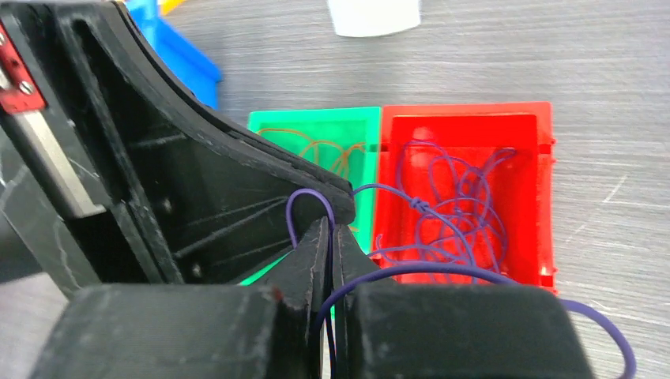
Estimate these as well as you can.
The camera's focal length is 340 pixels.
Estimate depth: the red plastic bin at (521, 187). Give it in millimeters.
roughly 283 millimetres
